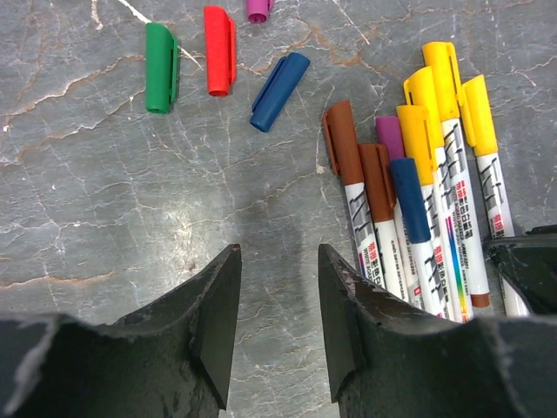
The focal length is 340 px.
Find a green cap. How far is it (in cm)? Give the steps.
Position in the image: (161, 67)
Endpoints: (162, 24), (162, 113)
Size in the image = 113 − 24 = 89 px
Real size ≈ 4.2 cm
Depth = focal length × real size / size in the image = 340 × 4.2 / 89 = 16.0 cm
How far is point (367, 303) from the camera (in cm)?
8.4
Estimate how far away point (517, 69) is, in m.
0.19
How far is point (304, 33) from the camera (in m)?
0.18
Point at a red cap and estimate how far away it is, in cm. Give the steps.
Position in the image: (219, 50)
Endpoints: (206, 51), (235, 50)
Size in the image = √((235 − 206)² + (51 − 50)²) = 29 px
Real size ≈ 1.5 cm
Depth = focal length × real size / size in the image = 340 × 1.5 / 29 = 17.6 cm
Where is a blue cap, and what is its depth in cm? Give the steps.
Position in the image: (279, 79)
Endpoints: (254, 126), (299, 53)
Size in the image = √((299 − 254)² + (126 − 53)²) = 86 px
Real size ≈ 4.2 cm
Depth = focal length × real size / size in the image = 340 × 4.2 / 86 = 16.6 cm
